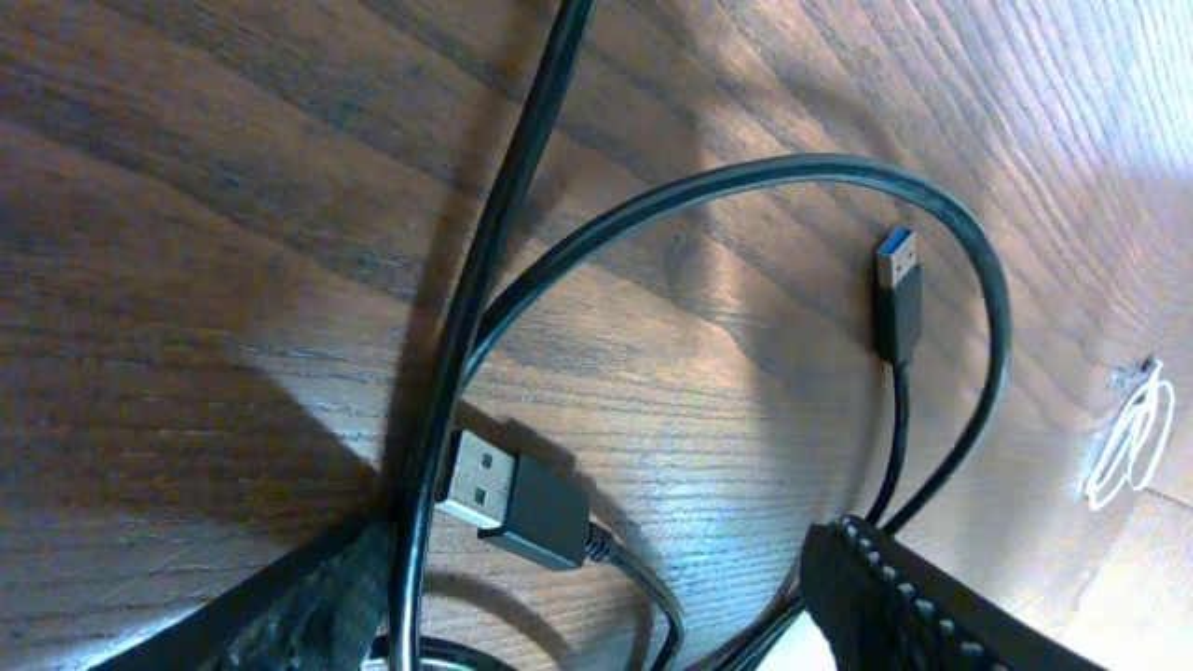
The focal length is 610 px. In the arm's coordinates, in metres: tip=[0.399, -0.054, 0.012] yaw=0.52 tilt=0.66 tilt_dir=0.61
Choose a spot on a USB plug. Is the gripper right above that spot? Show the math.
USB plug: pixel (901, 282)
Spot straight below the gripper: (549, 507)
Error right in the image ≈ 0.115 m
Error up in the image ≈ 0.019 m
Image right, in the arm's axes = (cos(yaw), sin(yaw)) = (cos(0.52), sin(0.52)) = (0.868, 0.497)
Image up, in the arm's axes = (-sin(yaw), cos(yaw)) = (-0.497, 0.868)
Move = error right * image right + error up * image up = 0.115 * (0.868, 0.497) + 0.019 * (-0.497, 0.868) = (0.090, 0.074) m
Target = tip + move = (0.399, -0.054) + (0.090, 0.074) = (0.489, 0.020) m
Distance to move = sqrt(0.090^2 + 0.074^2) = 0.117 m
Lined up (within 0.02 m)? 0.117 >= 0.02, so no
